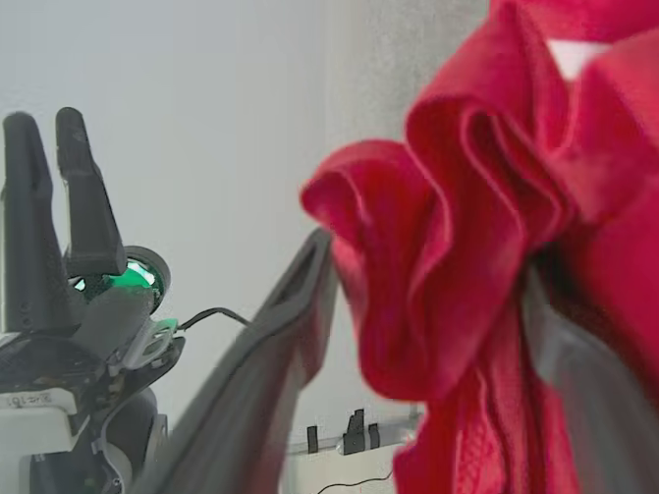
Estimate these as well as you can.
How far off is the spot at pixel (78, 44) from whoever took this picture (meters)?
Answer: 0.61
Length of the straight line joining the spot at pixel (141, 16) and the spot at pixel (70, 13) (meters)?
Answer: 0.08
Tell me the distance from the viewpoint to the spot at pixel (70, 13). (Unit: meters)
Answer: 0.60
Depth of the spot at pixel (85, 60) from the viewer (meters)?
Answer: 0.62
